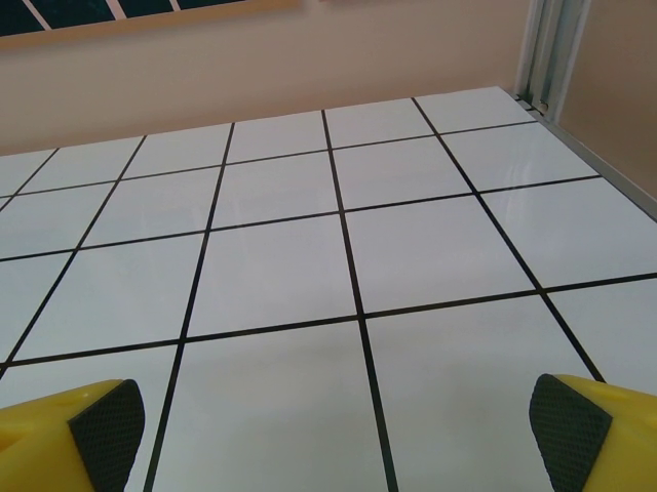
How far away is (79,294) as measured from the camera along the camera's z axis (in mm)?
264

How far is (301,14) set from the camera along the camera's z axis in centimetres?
40.4

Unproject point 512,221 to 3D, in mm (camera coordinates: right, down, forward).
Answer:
(125, -19, 273)

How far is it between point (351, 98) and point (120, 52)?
0.247m

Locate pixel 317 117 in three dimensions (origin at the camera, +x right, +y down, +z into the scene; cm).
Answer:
(-1.1, -14.4, 43.7)

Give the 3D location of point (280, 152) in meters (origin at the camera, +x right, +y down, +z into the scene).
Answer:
(-0.045, -0.093, 0.384)

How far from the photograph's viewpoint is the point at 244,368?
20.8 centimetres

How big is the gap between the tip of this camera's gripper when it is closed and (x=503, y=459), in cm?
10.9

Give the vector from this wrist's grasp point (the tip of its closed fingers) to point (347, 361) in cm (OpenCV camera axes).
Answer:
(0.8, 2.2, 11.1)

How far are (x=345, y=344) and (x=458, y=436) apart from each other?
2.70 inches

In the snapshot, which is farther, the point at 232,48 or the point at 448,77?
the point at 448,77

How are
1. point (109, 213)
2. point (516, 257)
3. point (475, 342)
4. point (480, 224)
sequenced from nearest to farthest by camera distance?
point (475, 342), point (516, 257), point (480, 224), point (109, 213)

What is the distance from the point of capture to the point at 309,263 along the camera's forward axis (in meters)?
0.262

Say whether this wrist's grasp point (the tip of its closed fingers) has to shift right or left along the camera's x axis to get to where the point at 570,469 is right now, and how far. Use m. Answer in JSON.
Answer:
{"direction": "right", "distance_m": 0.046}

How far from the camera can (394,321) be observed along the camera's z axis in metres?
0.220

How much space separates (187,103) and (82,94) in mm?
109

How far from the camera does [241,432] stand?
0.182m

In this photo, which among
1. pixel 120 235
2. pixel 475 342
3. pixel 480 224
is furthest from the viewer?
pixel 120 235

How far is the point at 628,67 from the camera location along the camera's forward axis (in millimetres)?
335

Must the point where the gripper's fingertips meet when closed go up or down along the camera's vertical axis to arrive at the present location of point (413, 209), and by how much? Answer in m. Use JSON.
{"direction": "up", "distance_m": 0.064}

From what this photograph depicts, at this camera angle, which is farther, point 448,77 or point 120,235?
point 448,77

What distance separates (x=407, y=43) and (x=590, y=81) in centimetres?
18.3

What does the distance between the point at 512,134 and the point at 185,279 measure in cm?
30.5

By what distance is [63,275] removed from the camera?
28.3 cm

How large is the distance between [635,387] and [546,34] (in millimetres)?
377

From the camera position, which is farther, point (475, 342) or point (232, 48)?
point (232, 48)

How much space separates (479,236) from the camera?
26.5cm
